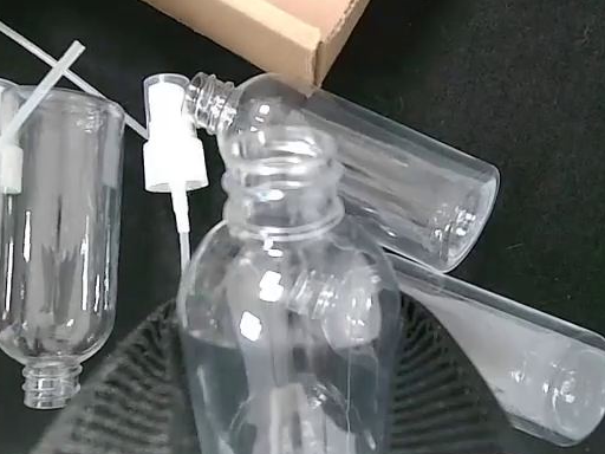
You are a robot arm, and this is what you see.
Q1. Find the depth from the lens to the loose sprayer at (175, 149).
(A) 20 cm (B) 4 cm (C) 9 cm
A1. A

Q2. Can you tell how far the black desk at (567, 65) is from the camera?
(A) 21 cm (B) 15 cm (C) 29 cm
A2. A

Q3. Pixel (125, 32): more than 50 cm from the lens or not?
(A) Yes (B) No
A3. B

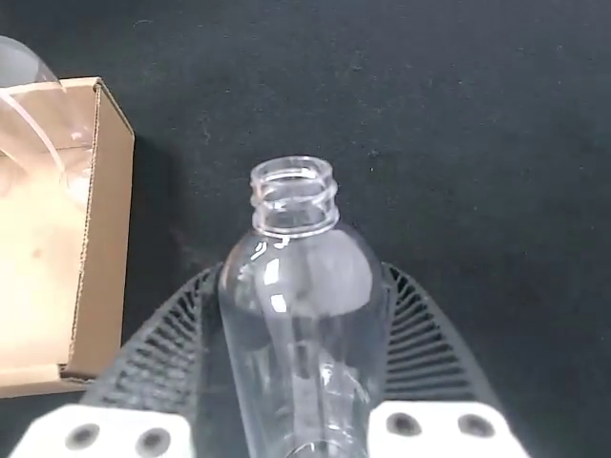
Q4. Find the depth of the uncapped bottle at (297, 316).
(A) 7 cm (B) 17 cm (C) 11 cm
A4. C

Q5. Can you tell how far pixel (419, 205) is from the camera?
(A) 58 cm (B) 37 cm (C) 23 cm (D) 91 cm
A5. C

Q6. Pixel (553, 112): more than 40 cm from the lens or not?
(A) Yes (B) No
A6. B

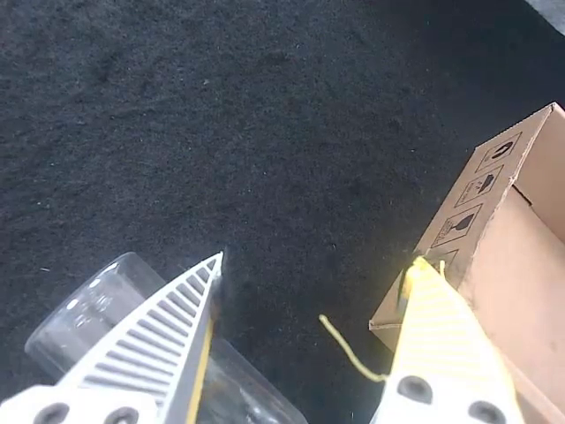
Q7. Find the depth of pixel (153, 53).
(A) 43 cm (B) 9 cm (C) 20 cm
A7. C

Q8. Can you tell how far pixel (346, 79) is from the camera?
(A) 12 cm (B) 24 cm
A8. B

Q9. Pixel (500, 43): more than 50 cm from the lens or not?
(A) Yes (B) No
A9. B

